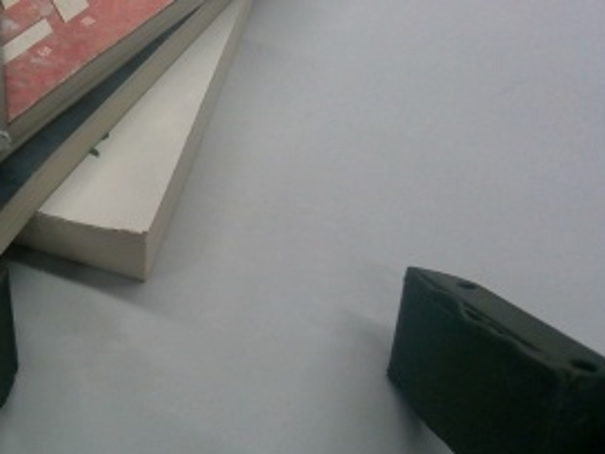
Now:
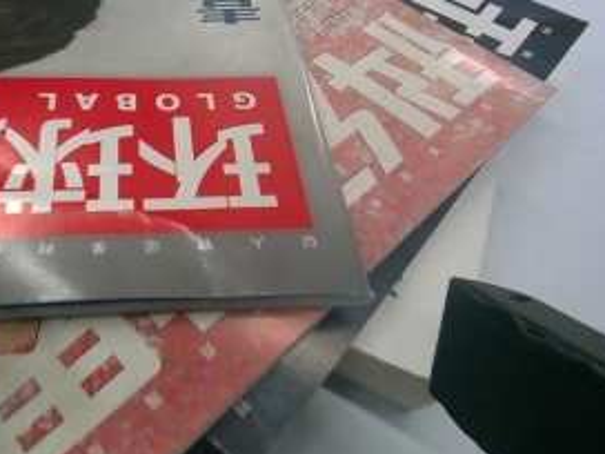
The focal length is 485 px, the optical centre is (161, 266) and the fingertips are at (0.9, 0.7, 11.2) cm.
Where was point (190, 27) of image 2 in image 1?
out of view
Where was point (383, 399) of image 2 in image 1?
[114, 274]
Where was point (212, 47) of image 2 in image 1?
out of view
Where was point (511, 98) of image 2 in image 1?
out of view
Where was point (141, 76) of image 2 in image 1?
out of view
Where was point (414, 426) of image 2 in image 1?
[148, 295]
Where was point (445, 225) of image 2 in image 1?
[169, 76]
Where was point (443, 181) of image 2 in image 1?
[129, 19]
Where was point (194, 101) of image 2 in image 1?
out of view
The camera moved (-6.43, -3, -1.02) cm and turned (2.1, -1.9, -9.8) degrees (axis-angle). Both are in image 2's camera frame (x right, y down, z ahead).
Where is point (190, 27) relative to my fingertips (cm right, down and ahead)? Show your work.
Same point in image 1: out of view, so can't triangulate
Estimated depth ≈ 13.7 cm
Right of the camera = (x - centre x) * depth / focal length = (190 - 161) * 13.7 / 485 = 0.8 cm
Down from the camera = (y - centre y) * depth / focal length = (27 - 266) * 13.7 / 485 = -6.8 cm
Offset = (right, down, depth) - fingertips = (0.8, -6.8, 13.7) - (0.9, 0.7, 11.2) = (-0.1, -7.5, 2.5) cm
If I closed now, would that point be between the fingertips? no
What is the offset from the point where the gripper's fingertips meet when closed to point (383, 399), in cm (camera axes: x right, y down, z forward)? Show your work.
Same point in image 1: (114, 274)
Lens distortion: small
Corrected for the turn = (114, 274) rotated by (-2.1, 1.9, 9.8) degrees = (128, 285)
Parallax in x = 128 - 383 = -255 px
Pixels from centre = 128 - 161 = -33 px
Depth = (focal length * move right - pixels from centre * move ahead) / parallax = (485 * (-6.43) - (-33) * (-1.02)) / (-255) = (-3118.55 - 33.66) / (-255) = -3152.21 / (-255) = 12.4 cm
Right of the camera = (x - centre x) * depth / focal length = (383 - 161) * 12.4 / 485 = 5.7 cm
Down from the camera = (y - centre y) * depth / focal length = (399 - 266) * 12.4 / 485 = 3.4 cm
Offset = (right, down, depth) - fingertips = (5.7, 3.4, 12.4) - (0.9, 0.7, 11.2) = (4.8, 2.7, 1.2) cm
If I closed now, would that point be between the fingertips? no
